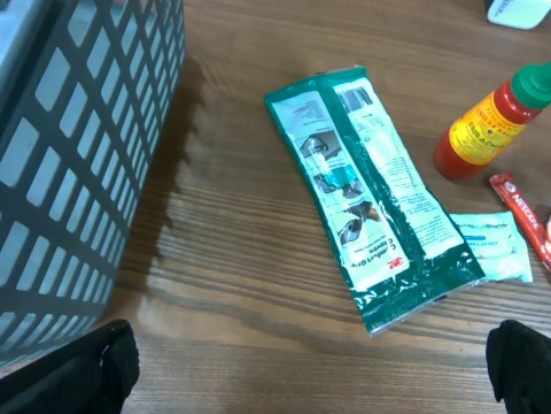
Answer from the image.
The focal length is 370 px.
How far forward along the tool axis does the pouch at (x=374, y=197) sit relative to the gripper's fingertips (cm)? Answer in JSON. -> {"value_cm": 29.6}
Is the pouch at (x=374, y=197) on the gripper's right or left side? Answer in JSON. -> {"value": "right"}
